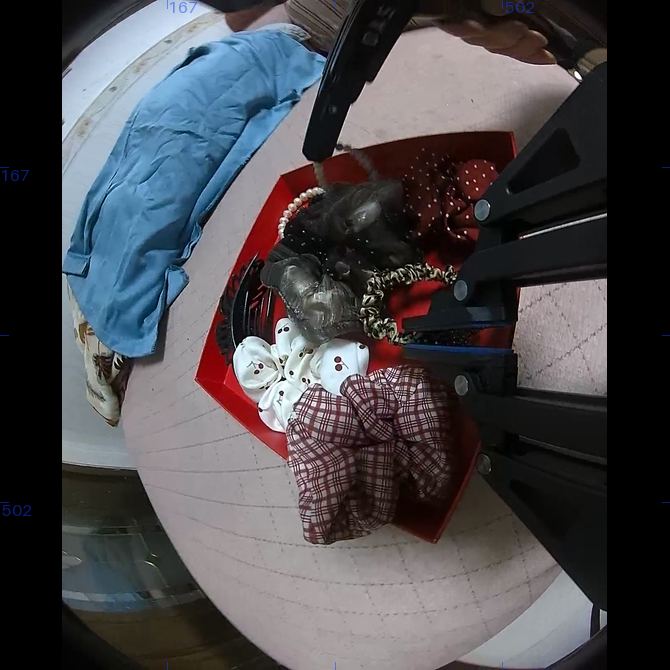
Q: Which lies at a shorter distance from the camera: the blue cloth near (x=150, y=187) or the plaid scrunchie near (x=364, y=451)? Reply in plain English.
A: Out of the blue cloth near (x=150, y=187) and the plaid scrunchie near (x=364, y=451), closest to the camera is the plaid scrunchie.
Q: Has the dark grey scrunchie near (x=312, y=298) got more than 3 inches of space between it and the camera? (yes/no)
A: yes
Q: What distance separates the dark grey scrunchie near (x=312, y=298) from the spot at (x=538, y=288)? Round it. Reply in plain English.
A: Going straight from the dark grey scrunchie near (x=312, y=298) to the spot at (x=538, y=288) covers 5 inches.
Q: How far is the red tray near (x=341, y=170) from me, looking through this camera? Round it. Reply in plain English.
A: From where the picture was taken, the red tray near (x=341, y=170) is about 8 inches away.
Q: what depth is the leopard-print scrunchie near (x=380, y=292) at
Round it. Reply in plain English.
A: The leopard-print scrunchie near (x=380, y=292) sits 5 inches from the camera.
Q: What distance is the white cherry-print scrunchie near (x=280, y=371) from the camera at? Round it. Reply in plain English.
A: Measured from the camera, the white cherry-print scrunchie near (x=280, y=371) is 6 inches away.
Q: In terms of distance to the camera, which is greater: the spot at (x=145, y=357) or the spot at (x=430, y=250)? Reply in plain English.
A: In terms of distance to the camera, between the spot at (x=145, y=357) and the spot at (x=430, y=250) the larger belongs to the spot at (x=145, y=357).
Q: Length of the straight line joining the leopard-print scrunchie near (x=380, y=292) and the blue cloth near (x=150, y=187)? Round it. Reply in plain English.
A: As the crow flies, the leopard-print scrunchie near (x=380, y=292) to the blue cloth near (x=150, y=187) is 23 inches.
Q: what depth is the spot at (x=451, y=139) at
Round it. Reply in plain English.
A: The distance from the camera to the spot at (x=451, y=139) comes out to 5 inches.
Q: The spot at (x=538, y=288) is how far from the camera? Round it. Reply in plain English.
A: The estimated depth of the spot at (x=538, y=288) from the camera is 4 inches.
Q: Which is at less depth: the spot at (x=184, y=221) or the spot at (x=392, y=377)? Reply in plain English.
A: Of the spot at (x=184, y=221) and the spot at (x=392, y=377), nearest the camera position is the spot at (x=392, y=377).
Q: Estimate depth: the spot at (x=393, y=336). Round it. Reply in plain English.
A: By my estimate, the spot at (x=393, y=336) is 5 inches from the camera.
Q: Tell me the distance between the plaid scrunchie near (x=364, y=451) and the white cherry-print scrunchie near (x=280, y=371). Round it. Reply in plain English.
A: The distance separating the plaid scrunchie near (x=364, y=451) and the white cherry-print scrunchie near (x=280, y=371) is roughly 3 inches.
